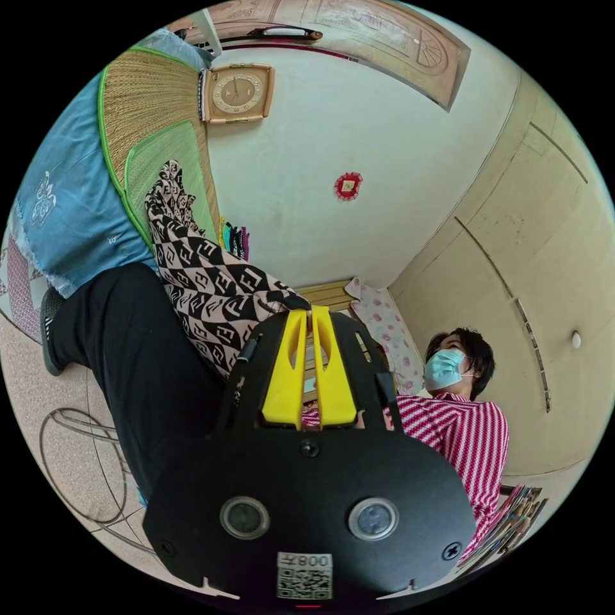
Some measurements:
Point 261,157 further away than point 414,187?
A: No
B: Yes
A
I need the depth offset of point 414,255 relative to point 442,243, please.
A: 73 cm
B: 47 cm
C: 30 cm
B
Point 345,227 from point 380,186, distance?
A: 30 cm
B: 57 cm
B
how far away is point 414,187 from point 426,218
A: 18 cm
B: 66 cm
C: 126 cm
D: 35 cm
B
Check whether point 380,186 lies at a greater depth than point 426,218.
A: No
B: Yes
A
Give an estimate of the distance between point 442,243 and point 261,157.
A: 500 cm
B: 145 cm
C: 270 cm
C
